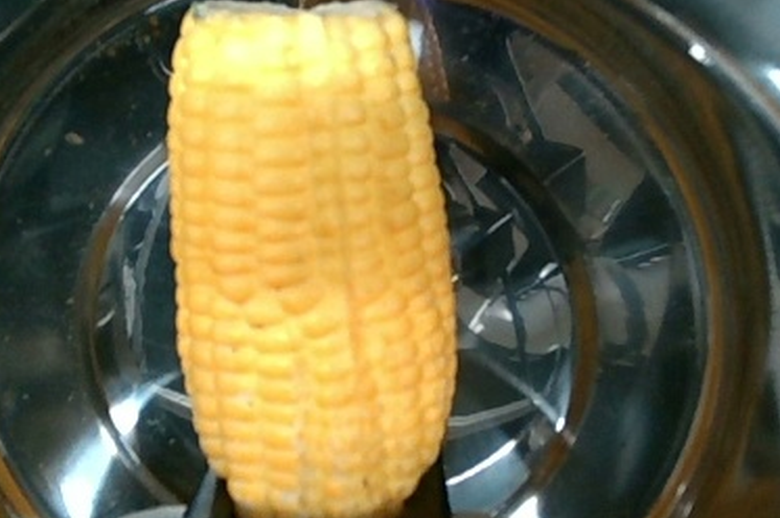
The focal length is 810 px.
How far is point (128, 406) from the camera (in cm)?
21.8
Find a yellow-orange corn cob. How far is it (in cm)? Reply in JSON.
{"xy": [310, 230], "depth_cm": 12.4}
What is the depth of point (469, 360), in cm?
21.3
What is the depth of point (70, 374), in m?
0.21
